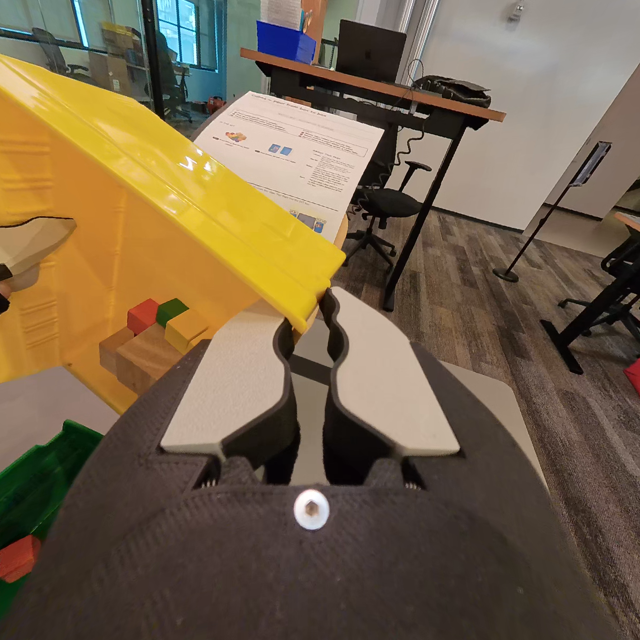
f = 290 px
Question: what depth is the spot at pixel (462, 181) at
1: 1.85 m 2: 3.97 m
Answer: 2

Question: what depth is the spot at pixel (489, 55) at
1: 2.09 m 2: 3.21 m
Answer: 2

Question: what depth is the spot at pixel (615, 583) at
1: 1.08 m 2: 4.90 m 3: 2.96 m 4: 1.79 m
Answer: 1

Question: what depth is the spot at pixel (476, 132) at
1: 1.99 m 2: 12.04 m 3: 6.61 m 4: 3.62 m
Answer: 4

Question: what depth is the spot at pixel (636, 618) at
1: 1.01 m 2: 0.57 m
Answer: 1

Question: what depth is the spot at pixel (236, 326) at
1: 0.10 m 2: 0.21 m 3: 0.44 m
Answer: 1

Question: what depth is the spot at pixel (296, 14) at
1: 0.79 m 2: 1.19 m
Answer: 2

